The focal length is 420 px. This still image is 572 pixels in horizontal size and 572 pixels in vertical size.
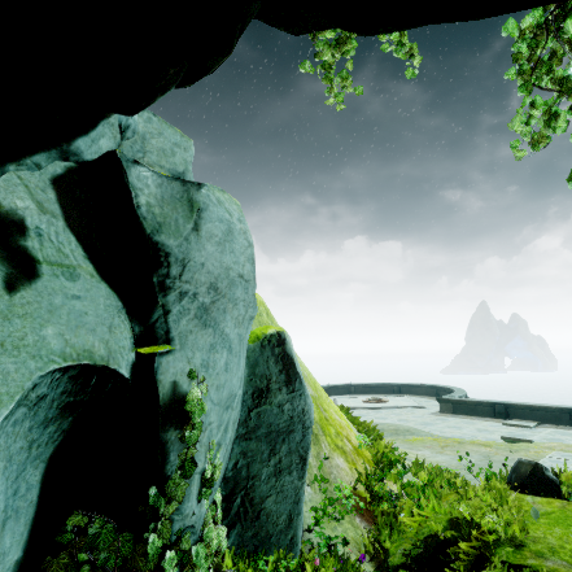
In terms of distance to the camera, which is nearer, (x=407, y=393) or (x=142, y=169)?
(x=142, y=169)

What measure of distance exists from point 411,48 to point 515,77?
1.13 meters

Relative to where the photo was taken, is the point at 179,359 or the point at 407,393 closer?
the point at 179,359

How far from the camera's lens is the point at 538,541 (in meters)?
4.55

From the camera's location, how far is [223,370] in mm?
4488

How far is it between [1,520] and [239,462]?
2427mm

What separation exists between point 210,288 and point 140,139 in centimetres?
203

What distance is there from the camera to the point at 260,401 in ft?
17.2

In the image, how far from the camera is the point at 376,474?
7.48 meters

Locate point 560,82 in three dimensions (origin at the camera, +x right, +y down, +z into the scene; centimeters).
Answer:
(263, -195, 369)

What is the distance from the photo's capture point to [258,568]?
15.5 ft

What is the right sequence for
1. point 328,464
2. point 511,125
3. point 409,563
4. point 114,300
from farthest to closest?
1. point 328,464
2. point 409,563
3. point 511,125
4. point 114,300

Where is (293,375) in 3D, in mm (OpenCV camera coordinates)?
(126, 1177, 5543)

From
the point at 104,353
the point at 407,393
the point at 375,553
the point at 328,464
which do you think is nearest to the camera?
the point at 104,353

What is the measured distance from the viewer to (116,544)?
10.8 ft

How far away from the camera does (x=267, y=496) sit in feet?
16.4

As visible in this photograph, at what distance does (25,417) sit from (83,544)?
103 cm

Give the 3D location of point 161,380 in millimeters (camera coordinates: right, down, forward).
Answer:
(-1053, 809, 3713)

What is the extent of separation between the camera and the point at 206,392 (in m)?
3.98

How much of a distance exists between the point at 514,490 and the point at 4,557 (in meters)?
6.50

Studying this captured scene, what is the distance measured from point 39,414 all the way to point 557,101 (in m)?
5.18

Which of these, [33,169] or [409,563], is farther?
[409,563]

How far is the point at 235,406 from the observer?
188 inches
